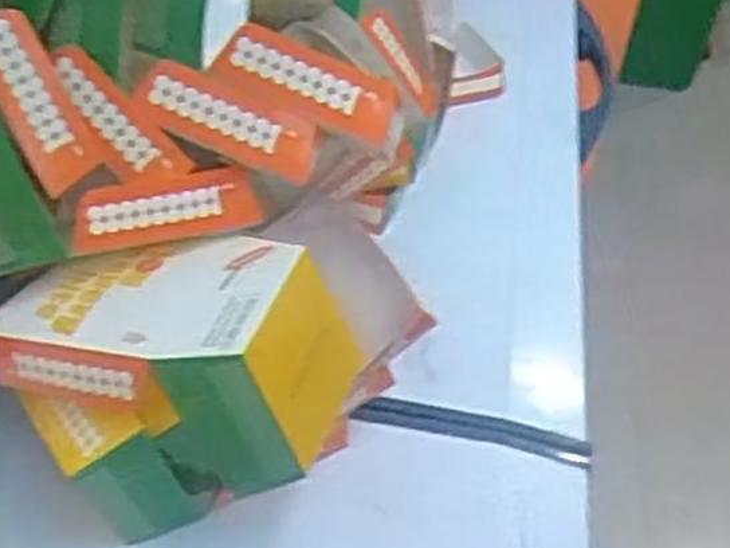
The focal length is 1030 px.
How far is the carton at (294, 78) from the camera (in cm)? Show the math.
Opposite edges: (225, 46), (393, 126)
Physical size ≈ 10.2 cm
Size in the image = sqrt((393 - 225)^2 + (126 - 46)^2) = 186 px
Depth = focal length * physical size / size in the image = 1030 * 10.2 / 186 = 56.5 cm
